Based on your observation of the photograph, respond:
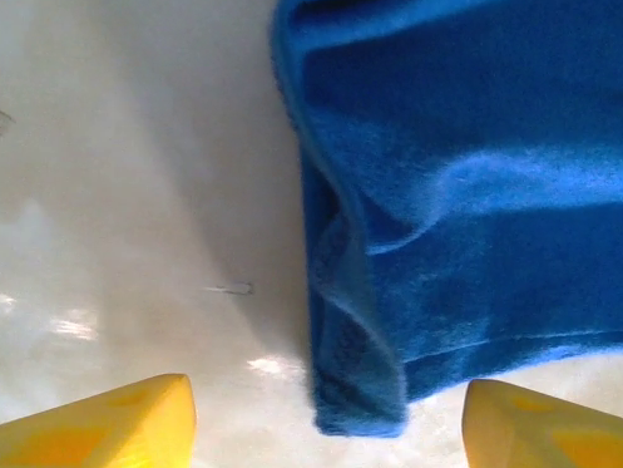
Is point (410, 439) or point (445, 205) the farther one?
point (410, 439)

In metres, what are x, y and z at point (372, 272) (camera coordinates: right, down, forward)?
(0.013, 0.008, 0.106)

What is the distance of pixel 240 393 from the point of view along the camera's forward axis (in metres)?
0.114

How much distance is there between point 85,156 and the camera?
9.7 cm

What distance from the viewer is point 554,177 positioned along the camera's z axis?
0.102 metres

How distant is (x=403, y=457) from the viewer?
12.6cm

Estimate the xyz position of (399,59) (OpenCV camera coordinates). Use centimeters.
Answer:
(1.7, -3.3, 9.3)

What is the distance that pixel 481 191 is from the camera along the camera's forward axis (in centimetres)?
10.4

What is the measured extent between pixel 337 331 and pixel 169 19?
0.229 feet

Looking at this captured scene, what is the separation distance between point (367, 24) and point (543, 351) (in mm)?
88

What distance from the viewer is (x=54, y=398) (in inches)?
4.20

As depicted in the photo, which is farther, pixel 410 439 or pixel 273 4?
pixel 410 439

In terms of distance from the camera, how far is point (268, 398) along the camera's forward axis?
0.379 ft

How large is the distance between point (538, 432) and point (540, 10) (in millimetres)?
78

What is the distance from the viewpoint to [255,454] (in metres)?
0.118

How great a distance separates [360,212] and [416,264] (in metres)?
0.021

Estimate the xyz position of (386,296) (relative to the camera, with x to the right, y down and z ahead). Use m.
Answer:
(0.017, 0.014, 0.108)

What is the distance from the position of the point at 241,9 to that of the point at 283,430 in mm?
94

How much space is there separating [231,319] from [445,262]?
4.9 centimetres

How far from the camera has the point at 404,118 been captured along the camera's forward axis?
9.4 centimetres

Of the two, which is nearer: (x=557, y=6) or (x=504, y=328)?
(x=557, y=6)
